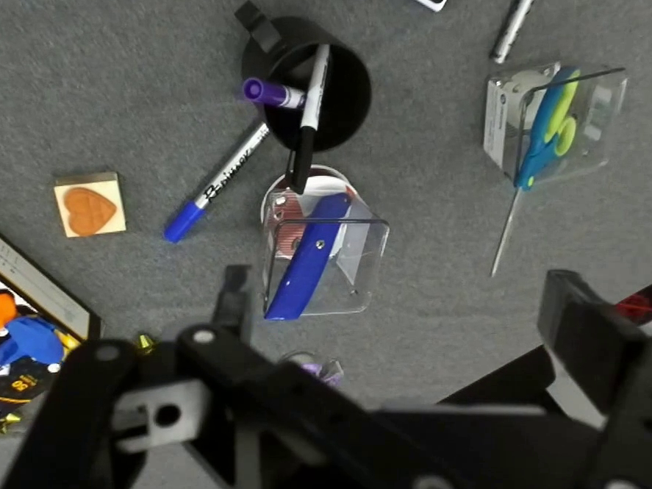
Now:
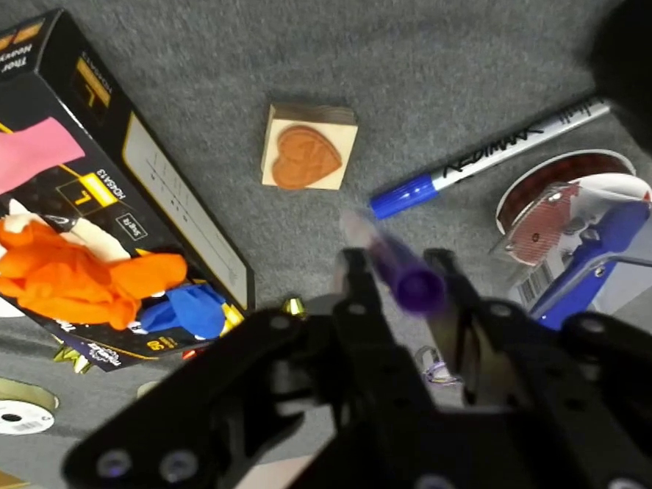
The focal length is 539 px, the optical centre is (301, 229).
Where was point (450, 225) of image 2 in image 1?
[235, 245]
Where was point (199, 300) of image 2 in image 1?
[32, 328]
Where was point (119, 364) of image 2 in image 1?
out of view
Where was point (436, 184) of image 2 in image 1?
[195, 207]
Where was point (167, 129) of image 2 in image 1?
out of view
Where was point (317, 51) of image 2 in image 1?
[73, 137]
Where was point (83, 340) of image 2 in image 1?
out of view
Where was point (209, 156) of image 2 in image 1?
[28, 227]
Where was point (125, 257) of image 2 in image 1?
out of view
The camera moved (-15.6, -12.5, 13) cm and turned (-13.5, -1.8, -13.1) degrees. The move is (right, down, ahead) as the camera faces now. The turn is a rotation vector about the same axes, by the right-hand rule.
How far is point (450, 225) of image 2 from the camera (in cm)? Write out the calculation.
Same point in image 1: (235, 245)
Lens distortion: small
With the camera's turn undone = (235, 245) rotated by (13.5, 1.8, 13.1) degrees = (263, 104)
Parallax in x = 263 - 450 = -187 px
Pixels from centre = 263 - 301 = -38 px
Depth = (focal length * move right - pixels from centre * move ahead) / parallax = (539 * (-15.6) - (-38) * 13) / (-187) = (-8408.4 - (-494)) / (-187) = -7914.4 / (-187) = 42.3 cm
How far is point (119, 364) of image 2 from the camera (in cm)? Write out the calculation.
Same point in image 1: out of view, so can't triangulate
Estimated depth: about 43.0 cm
